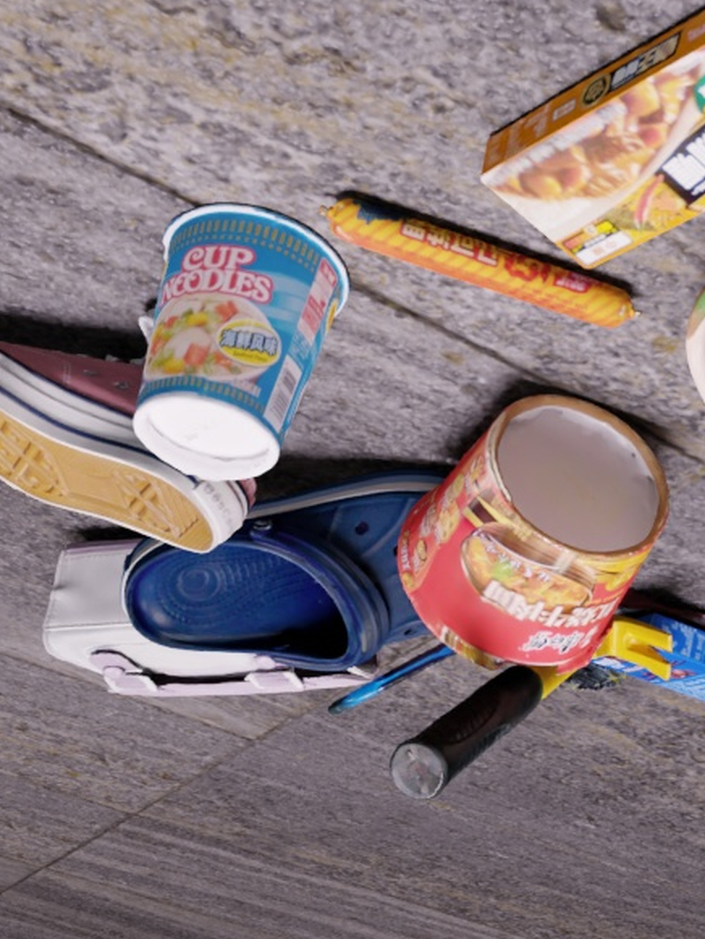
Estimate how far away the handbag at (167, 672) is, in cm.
104.9
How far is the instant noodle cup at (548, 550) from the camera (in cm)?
83.2
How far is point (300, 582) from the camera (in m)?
0.848
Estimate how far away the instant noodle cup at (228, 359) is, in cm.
73.9
